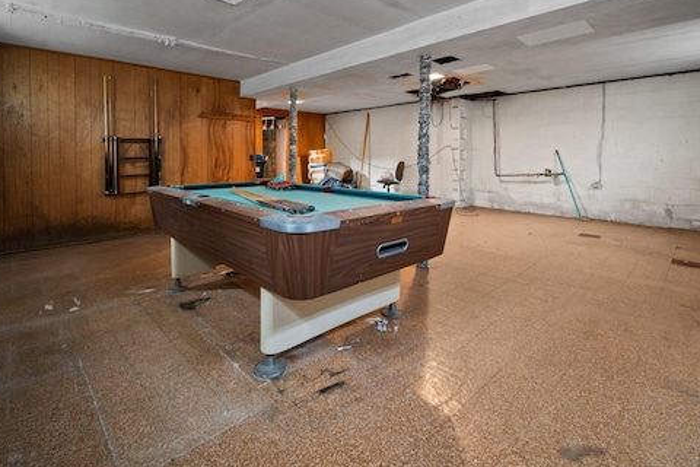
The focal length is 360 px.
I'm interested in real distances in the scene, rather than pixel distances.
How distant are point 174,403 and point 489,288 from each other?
2.53 m

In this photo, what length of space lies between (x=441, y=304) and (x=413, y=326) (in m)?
0.47

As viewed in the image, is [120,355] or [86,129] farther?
[86,129]

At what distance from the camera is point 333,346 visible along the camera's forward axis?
2.14m

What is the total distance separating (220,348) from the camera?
81.2 inches

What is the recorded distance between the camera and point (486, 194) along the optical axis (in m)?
7.85

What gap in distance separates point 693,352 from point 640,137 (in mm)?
5083

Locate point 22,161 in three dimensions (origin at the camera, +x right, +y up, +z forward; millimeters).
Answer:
(-3934, 873, 4000)

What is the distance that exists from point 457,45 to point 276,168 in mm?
6984

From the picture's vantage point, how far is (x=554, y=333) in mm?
2386

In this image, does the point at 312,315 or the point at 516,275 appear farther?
the point at 516,275

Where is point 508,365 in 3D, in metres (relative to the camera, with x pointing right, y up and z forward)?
(0.82, -0.69, 2.01)

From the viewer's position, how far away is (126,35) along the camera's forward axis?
11.7 feet

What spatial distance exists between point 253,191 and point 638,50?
16.0ft

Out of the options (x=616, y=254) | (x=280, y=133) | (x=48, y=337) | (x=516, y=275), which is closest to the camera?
(x=48, y=337)

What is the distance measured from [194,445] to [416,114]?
26.4 feet

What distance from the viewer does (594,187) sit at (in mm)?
6460

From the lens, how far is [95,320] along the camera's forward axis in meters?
2.32

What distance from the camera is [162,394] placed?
1639 millimetres

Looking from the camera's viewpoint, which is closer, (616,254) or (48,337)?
(48,337)

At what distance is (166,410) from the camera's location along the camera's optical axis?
1.54m

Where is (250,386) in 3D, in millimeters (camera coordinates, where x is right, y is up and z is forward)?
(-485, -718, 1738)

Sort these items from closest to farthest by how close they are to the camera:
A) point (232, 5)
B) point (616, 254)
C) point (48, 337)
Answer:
point (48, 337) → point (232, 5) → point (616, 254)
